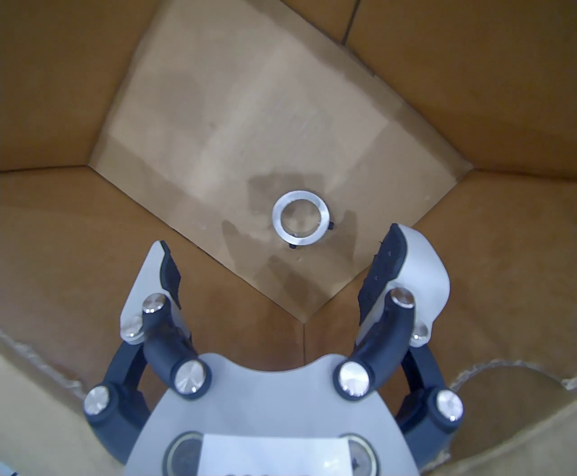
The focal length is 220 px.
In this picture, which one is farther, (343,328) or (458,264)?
(343,328)

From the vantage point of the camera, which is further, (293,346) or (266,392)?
(293,346)

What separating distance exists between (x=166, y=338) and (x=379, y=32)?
7.39 inches

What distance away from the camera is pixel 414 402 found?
66 millimetres

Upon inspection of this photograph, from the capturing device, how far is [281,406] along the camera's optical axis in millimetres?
51

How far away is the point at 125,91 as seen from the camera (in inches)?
7.30

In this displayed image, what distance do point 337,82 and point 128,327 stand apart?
0.205 m

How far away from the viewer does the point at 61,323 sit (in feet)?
0.337

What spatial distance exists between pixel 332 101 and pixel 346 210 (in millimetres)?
93

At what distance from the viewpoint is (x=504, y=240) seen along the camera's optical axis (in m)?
0.112

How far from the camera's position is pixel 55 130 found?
0.522ft

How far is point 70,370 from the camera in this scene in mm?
91

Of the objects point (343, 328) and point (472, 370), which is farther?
point (343, 328)

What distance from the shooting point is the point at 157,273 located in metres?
0.093

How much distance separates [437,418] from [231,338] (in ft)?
0.460

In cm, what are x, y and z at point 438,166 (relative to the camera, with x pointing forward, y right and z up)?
(17.7, 13.4, 5.2)

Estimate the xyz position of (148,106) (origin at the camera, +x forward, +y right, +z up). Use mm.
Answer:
(188, -121, 109)
